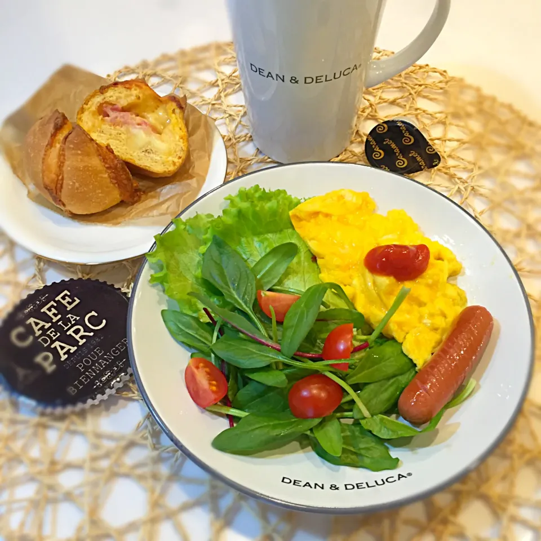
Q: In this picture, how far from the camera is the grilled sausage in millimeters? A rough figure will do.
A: 410 millimeters
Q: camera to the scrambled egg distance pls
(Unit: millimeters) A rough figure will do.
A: 451 millimeters
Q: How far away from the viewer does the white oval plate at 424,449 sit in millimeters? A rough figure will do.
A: 405 millimeters
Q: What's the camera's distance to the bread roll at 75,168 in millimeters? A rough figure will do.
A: 512 millimeters
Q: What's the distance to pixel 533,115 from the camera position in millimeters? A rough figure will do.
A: 590 millimeters
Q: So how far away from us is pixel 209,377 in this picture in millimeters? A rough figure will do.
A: 419 millimeters
